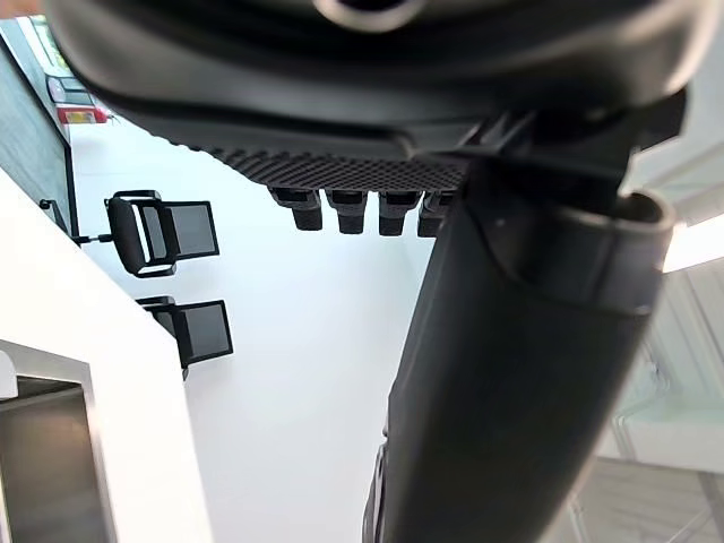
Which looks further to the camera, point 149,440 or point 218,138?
point 149,440

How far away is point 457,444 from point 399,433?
0.041ft

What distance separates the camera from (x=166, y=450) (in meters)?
0.68

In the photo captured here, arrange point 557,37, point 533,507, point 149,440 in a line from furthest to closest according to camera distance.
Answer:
point 149,440 → point 533,507 → point 557,37

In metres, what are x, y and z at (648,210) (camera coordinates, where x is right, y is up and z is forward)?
(0.036, 0.011, 0.045)

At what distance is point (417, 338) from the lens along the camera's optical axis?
60 millimetres

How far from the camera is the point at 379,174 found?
7.8 centimetres

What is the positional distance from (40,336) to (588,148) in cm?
41.3

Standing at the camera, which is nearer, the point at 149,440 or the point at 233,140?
the point at 233,140

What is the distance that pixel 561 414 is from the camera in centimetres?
4.9

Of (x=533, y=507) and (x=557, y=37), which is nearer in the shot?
(x=557, y=37)

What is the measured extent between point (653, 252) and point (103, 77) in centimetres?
7.4

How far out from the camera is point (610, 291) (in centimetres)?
4.3

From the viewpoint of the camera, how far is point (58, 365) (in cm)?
30.6

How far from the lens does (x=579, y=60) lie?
1.43 inches

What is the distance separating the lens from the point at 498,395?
1.98 inches

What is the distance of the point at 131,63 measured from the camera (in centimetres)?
4.0

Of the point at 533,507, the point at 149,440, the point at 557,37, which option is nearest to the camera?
the point at 557,37

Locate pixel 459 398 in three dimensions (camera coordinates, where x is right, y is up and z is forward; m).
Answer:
(0.012, -0.017, 0.052)

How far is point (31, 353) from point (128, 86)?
34.9 cm

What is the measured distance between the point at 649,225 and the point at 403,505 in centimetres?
6.0

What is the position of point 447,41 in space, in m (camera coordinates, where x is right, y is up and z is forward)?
(0.007, 0.027, 0.036)

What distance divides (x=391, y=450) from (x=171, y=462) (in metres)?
0.83
